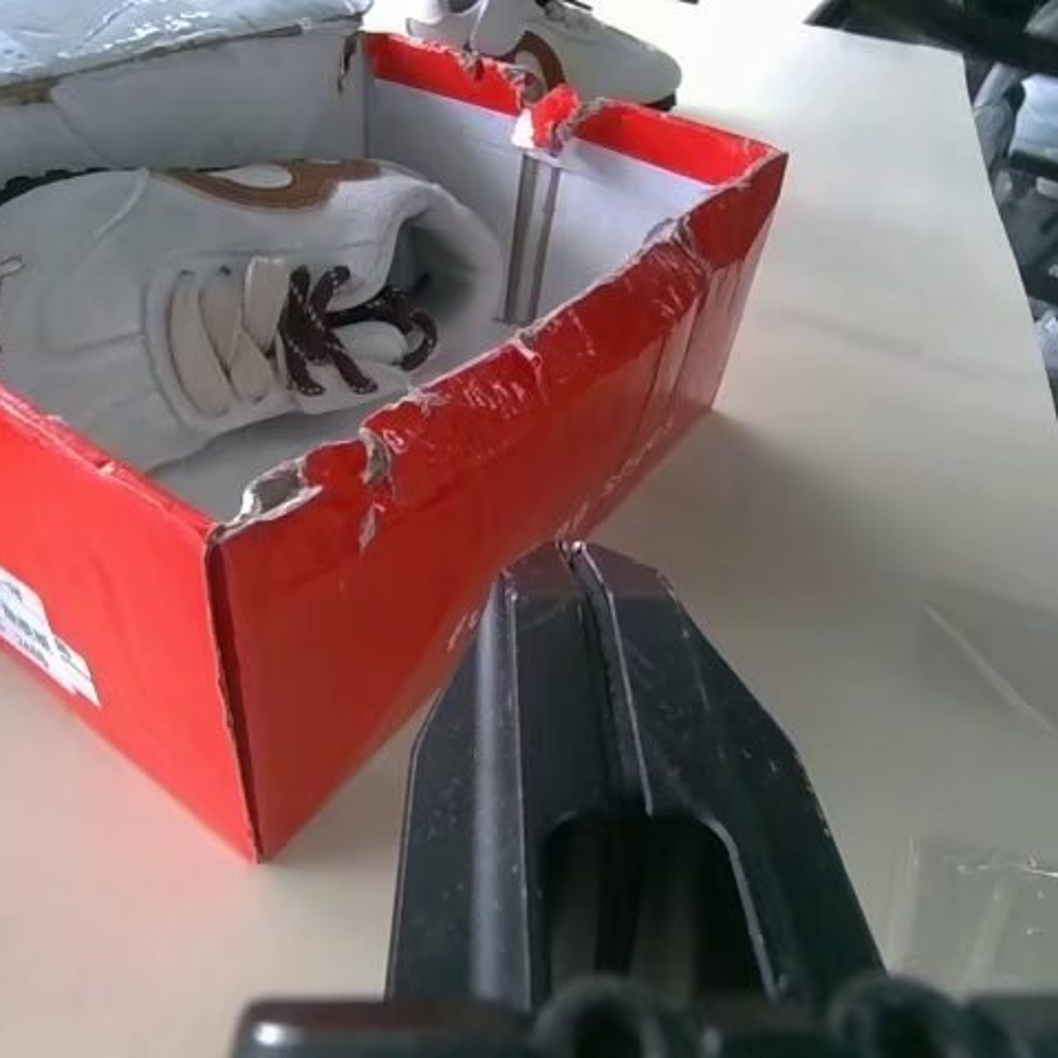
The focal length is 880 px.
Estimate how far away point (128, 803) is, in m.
0.158
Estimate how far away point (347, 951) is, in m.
0.144
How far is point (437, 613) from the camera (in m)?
0.163
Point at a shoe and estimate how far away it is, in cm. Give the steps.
Location: (168, 309)
Opposite edges: (197, 173), (209, 439)
Size in pixels = sqrt((209 - 197)**2 + (439 - 173)**2) = 266 px
True size ~ 6.6 cm
Distance from the camera = focal length * true size / size in pixels = 880 * 6.6 / 266 = 21.8 cm
